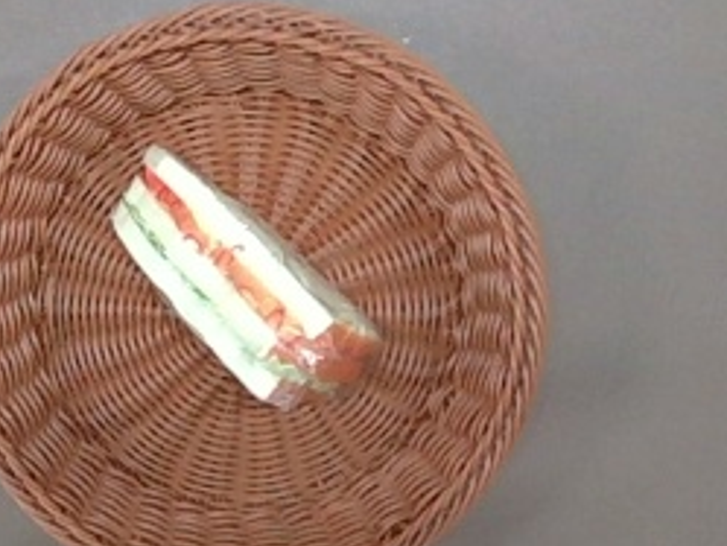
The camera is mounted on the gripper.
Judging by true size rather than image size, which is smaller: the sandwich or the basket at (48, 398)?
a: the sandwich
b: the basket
a
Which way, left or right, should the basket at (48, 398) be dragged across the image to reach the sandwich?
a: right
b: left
a
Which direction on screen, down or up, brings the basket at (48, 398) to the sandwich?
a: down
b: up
b
